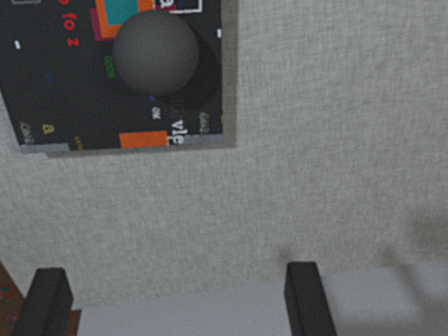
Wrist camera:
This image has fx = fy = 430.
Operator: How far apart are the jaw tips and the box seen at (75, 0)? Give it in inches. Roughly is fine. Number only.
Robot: 9
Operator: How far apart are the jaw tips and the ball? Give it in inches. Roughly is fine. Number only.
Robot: 6
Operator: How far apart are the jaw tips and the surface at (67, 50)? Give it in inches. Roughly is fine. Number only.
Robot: 9
